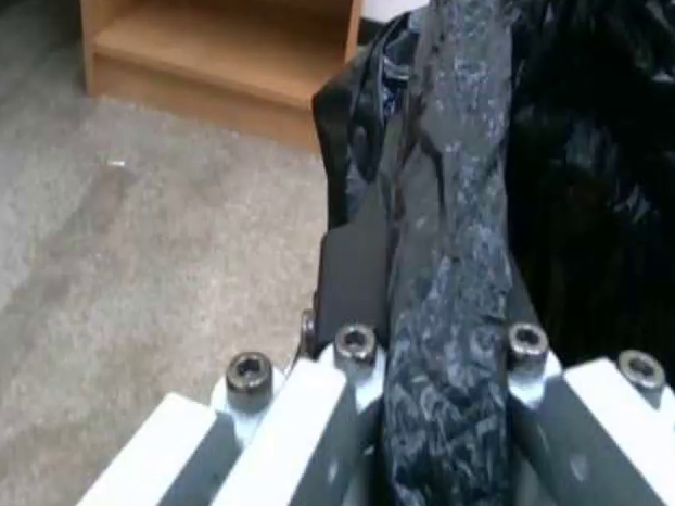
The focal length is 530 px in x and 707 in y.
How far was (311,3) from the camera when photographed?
1017mm

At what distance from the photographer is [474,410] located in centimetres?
9.0

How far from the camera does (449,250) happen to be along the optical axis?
103 millimetres

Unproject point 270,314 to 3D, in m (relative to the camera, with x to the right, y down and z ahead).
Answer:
(-0.074, 0.051, 0.601)

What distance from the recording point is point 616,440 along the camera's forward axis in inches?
2.87

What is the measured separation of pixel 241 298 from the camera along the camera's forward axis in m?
0.607

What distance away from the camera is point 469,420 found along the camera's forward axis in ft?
0.293

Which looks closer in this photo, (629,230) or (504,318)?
(504,318)

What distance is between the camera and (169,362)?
1.759 ft

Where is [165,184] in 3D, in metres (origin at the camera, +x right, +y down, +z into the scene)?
(-0.227, -0.069, 0.709)

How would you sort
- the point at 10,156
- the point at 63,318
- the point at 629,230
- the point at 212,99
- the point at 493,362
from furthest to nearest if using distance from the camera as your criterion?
1. the point at 212,99
2. the point at 10,156
3. the point at 63,318
4. the point at 629,230
5. the point at 493,362

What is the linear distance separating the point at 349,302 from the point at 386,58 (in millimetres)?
78

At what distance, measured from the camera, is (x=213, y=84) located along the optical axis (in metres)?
0.792

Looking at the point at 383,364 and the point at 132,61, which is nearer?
the point at 383,364

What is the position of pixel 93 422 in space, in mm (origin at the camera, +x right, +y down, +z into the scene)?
(-215, 112, 480)

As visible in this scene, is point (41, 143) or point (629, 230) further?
point (41, 143)

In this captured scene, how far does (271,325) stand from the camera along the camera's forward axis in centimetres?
59.3

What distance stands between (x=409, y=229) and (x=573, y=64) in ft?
0.348

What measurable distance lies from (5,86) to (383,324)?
0.856m

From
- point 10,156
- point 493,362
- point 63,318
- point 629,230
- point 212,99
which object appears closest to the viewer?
point 493,362

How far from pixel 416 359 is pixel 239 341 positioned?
1.609 ft

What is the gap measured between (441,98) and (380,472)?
66mm

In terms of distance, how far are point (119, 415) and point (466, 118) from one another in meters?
0.453
